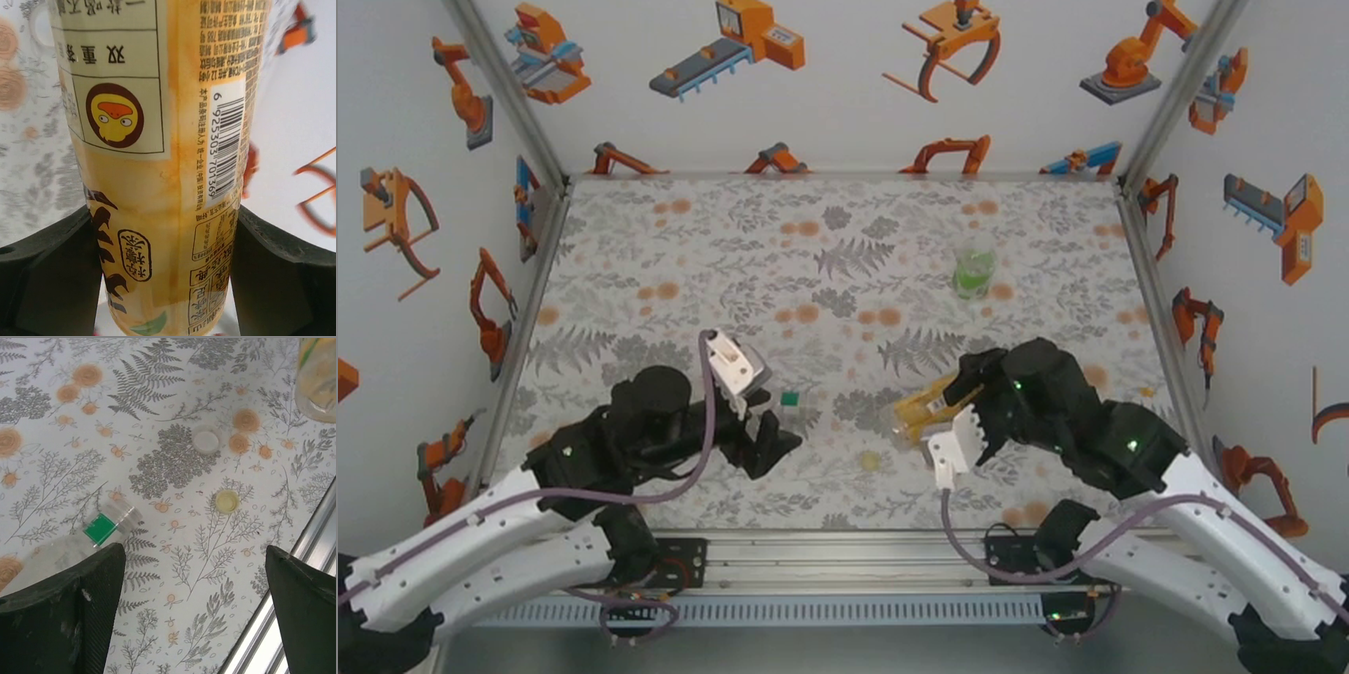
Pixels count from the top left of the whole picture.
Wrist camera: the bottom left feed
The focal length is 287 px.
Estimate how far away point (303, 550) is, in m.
0.364
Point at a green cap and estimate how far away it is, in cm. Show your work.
Pixel: (100, 529)
Opposite edges: (91, 539), (109, 519)
Span in pixels = sqrt((109 - 91)^2 + (539 - 519)^2) = 27 px
Actual span: about 2.7 cm
Depth = focal length * actual span / span in pixels = 287 * 2.7 / 27 = 28.7 cm
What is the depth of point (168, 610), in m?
0.326
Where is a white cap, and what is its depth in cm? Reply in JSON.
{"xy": [205, 440], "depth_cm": 39.3}
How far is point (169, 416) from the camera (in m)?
0.403
